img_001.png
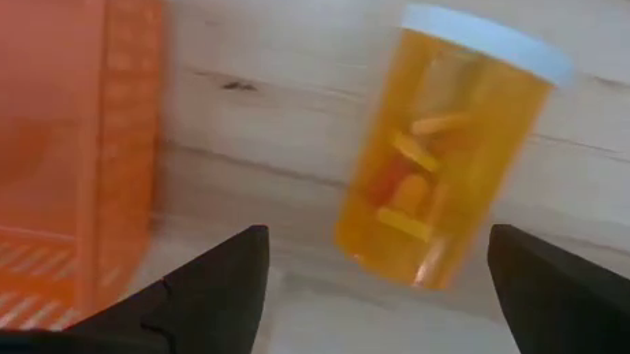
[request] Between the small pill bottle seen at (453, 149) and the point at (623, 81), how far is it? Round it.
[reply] ~2 inches
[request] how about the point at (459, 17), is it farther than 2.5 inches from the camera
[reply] yes
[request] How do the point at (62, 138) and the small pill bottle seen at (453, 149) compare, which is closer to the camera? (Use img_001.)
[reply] the small pill bottle seen at (453, 149)
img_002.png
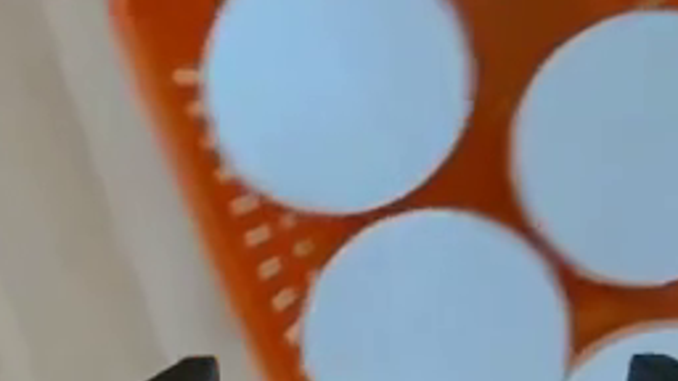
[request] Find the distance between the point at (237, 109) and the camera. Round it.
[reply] ~6 inches
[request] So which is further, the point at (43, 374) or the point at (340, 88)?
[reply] the point at (43, 374)
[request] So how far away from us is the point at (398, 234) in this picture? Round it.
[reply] ~6 inches
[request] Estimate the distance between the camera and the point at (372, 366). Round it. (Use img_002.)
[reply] ~6 inches
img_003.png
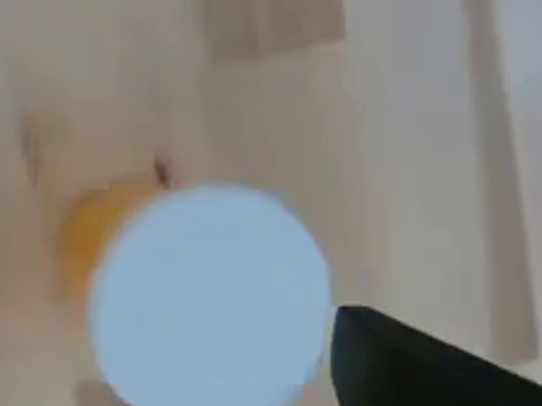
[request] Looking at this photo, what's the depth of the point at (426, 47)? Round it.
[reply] ~9 inches
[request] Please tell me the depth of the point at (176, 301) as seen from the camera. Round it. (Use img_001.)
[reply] ~3 inches
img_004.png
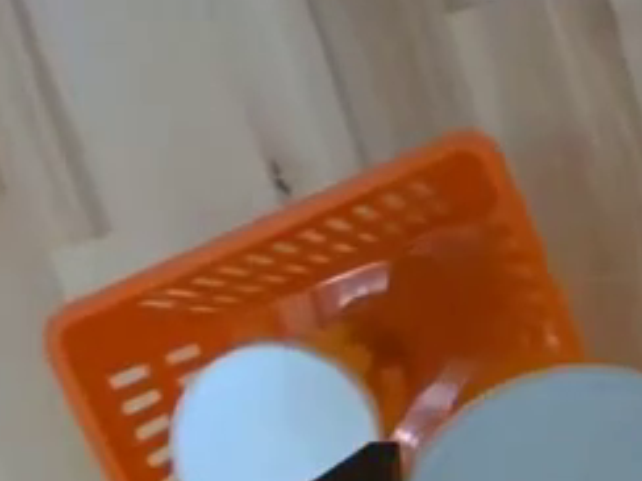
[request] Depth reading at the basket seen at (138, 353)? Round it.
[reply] ~8 inches
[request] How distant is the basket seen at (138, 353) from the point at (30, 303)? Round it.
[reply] ~3 inches
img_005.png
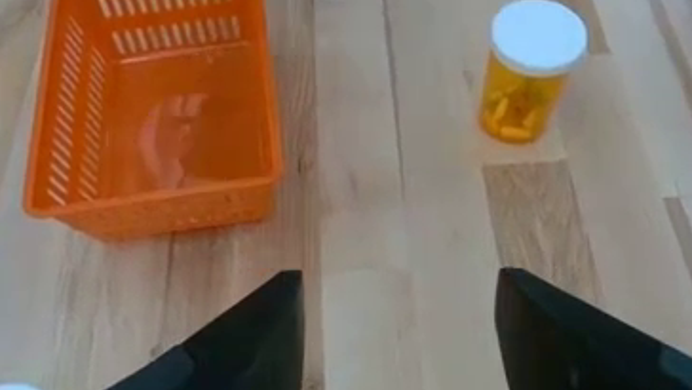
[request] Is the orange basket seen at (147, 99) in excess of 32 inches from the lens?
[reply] no
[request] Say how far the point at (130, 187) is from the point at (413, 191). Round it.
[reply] ~6 inches
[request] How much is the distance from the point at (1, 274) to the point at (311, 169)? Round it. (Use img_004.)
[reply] ~4 inches
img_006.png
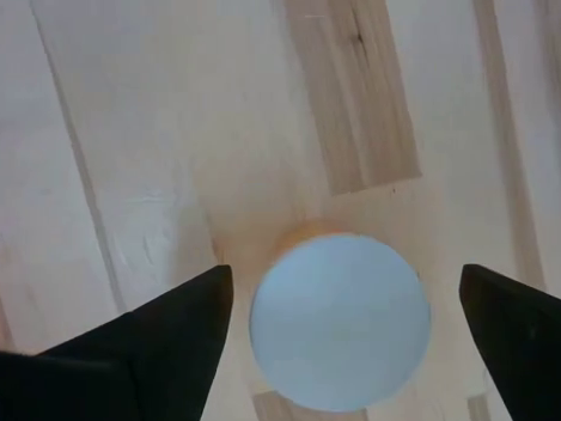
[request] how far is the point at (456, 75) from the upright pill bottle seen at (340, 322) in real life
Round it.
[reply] ~5 inches
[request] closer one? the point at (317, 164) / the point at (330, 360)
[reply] the point at (330, 360)
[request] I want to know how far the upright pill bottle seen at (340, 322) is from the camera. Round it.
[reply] ~4 inches
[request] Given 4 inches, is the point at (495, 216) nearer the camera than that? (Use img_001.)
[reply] no
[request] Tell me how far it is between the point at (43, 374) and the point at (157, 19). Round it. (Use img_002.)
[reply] ~4 inches
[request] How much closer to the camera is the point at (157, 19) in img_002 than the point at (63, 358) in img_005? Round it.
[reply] 5 inches
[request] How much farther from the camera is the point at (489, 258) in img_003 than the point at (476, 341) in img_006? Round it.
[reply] 6 inches
